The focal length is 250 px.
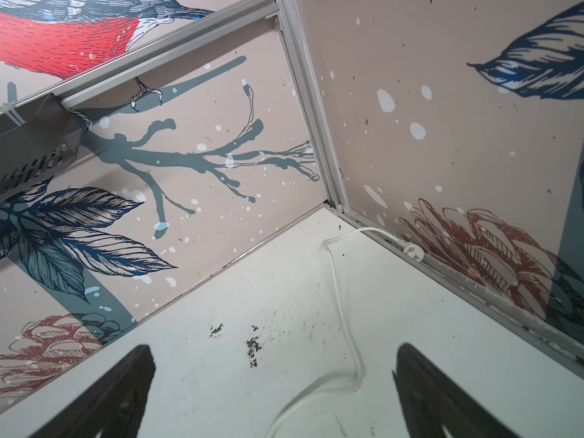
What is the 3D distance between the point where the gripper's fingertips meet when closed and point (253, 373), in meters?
0.315

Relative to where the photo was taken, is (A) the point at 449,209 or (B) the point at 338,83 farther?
(B) the point at 338,83

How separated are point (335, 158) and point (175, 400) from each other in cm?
53.7

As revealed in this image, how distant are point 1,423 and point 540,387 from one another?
85.1cm

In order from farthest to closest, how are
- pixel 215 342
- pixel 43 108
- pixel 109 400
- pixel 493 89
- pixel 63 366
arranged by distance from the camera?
1. pixel 63 366
2. pixel 215 342
3. pixel 43 108
4. pixel 493 89
5. pixel 109 400

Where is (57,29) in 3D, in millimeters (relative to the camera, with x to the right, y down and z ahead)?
(-366, -278, 352)

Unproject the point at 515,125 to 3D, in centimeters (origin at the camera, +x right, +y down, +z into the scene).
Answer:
(20.3, -8.0, 23.9)

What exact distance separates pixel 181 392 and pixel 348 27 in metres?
0.564

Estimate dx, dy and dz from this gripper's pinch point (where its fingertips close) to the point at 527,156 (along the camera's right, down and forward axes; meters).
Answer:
(0.227, -0.104, 0.151)

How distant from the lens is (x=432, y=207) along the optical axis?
1.289 ft

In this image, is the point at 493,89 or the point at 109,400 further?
the point at 493,89

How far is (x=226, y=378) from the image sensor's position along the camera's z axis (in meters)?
0.368

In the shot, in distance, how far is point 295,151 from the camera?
591 mm

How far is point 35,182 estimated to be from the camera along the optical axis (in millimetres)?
293

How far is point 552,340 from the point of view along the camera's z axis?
329 millimetres

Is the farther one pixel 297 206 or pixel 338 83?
pixel 297 206

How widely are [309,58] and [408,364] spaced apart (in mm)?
516

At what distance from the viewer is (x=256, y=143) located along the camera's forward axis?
1.791 ft

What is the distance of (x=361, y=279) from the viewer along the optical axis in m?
0.425

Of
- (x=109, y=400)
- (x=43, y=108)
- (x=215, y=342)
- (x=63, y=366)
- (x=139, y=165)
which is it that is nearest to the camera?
(x=109, y=400)

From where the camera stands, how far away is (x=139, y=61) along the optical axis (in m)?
0.377

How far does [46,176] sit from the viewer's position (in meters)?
0.298

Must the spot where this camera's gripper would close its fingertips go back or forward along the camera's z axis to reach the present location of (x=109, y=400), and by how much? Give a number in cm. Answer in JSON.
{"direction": "back", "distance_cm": 2.7}

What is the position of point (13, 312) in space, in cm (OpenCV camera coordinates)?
(-55.8, 17.5, 45.4)

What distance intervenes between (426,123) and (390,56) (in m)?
0.090

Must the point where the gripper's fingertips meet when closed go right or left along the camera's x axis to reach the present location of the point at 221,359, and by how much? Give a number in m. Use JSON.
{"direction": "left", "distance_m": 0.108}

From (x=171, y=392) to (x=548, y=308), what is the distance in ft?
1.732
